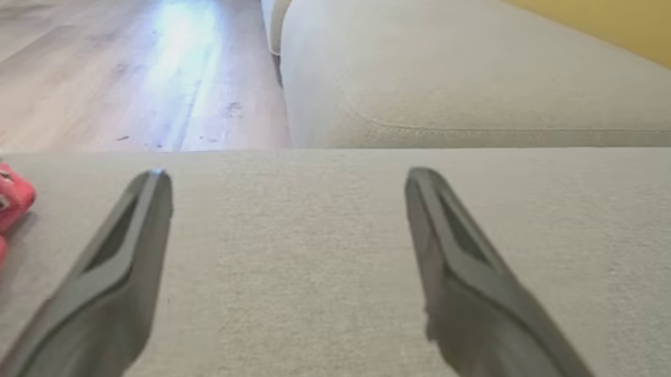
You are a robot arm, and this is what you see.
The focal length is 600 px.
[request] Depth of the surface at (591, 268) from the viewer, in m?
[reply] 0.340 meters
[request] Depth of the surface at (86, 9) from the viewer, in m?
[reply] 2.955 meters
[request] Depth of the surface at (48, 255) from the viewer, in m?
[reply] 0.323 meters
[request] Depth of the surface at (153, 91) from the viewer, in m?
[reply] 1.799 meters
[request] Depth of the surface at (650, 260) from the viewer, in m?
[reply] 0.351 meters
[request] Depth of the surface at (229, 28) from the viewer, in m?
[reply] 2.694 meters
